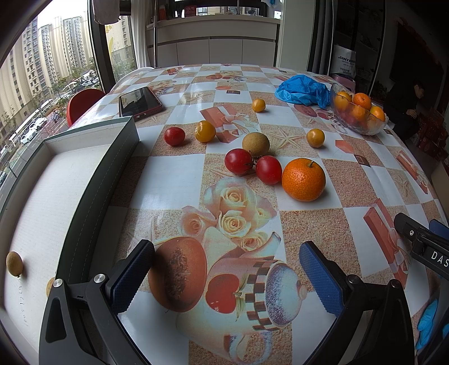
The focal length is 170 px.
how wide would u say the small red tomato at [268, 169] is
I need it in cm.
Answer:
Roughly 2.3 cm.
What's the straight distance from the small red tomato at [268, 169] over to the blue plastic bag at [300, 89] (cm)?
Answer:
Roughly 23.5 cm.
